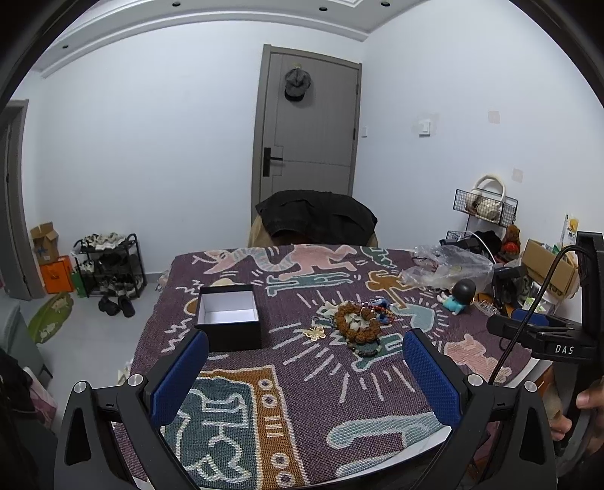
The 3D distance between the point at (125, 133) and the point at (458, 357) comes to 224.7 cm.
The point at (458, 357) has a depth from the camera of 33.6 cm.
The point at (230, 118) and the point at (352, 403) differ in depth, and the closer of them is the point at (352, 403).
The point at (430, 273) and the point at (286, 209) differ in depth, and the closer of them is the point at (430, 273).
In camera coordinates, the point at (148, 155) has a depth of 136.6 cm.
